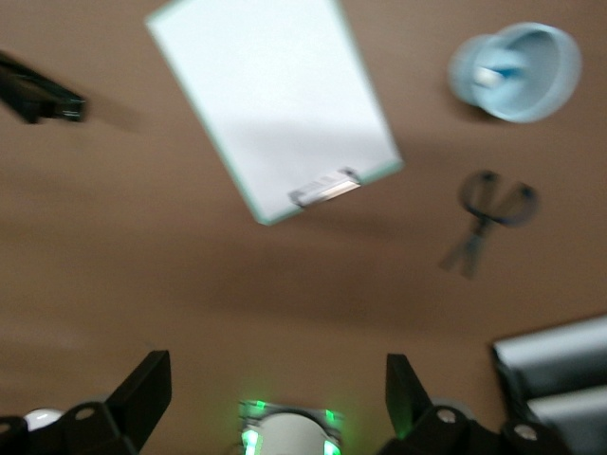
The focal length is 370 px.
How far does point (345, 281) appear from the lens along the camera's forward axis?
58.7 cm

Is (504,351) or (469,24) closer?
(469,24)

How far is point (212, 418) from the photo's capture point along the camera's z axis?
0.732 m

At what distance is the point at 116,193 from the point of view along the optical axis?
56.4 cm

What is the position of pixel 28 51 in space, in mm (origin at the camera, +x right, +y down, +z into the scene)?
(-376, -242, 495)

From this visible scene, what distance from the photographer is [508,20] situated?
17.05 inches

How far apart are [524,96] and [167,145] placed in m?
0.467

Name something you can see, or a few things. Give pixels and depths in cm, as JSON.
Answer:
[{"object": "cup", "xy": [518, 72], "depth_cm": 44.3}]

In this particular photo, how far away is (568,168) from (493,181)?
97mm

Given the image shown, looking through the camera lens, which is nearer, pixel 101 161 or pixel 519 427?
pixel 519 427

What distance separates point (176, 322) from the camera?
64.8cm

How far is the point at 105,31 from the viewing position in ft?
1.564

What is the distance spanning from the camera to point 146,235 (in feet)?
1.925

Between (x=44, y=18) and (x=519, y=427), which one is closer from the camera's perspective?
(x=519, y=427)

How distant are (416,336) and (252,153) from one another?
401 mm

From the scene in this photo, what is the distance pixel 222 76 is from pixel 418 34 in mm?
254

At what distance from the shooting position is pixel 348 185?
0.524 m

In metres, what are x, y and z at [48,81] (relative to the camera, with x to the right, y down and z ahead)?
(-0.354, -0.205, 0.501)
